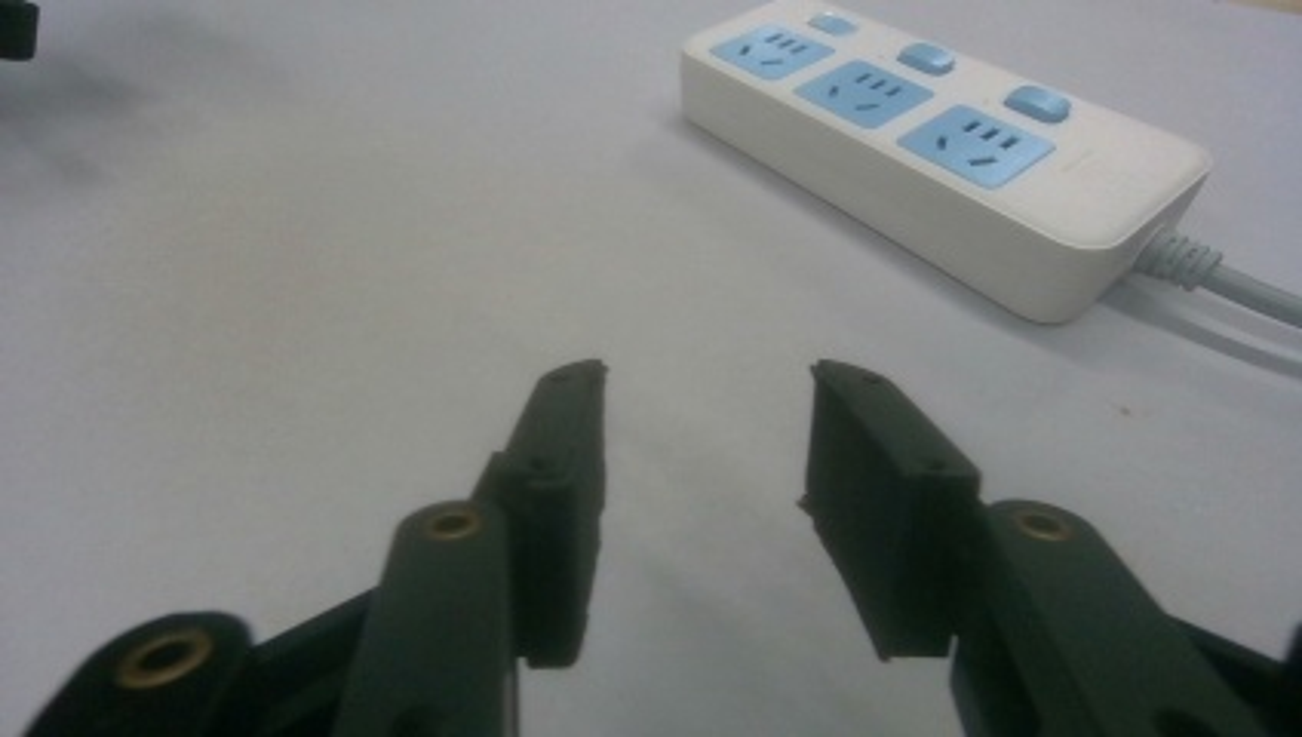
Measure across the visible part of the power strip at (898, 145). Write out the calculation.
Real size ≈ 16.0 cm
Endpoints: (682, 59), (1144, 244)
Apparent size = sqrt((1144 - 682)^2 + (244 - 59)^2) = 498 px
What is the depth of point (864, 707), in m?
0.129
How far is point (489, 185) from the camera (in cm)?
24.4
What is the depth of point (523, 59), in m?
0.307
